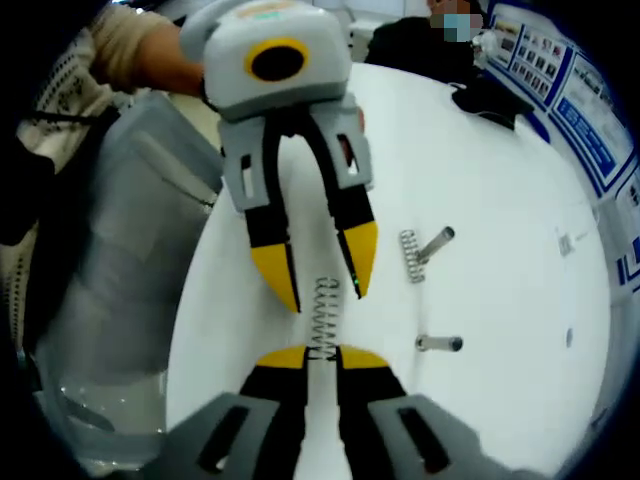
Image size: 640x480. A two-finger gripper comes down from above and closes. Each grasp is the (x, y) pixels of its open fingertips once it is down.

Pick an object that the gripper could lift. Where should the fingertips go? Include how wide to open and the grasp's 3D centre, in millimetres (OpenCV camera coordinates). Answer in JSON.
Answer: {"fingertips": [[433, 363], [438, 323]], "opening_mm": 34, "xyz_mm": [90, 78, 139]}

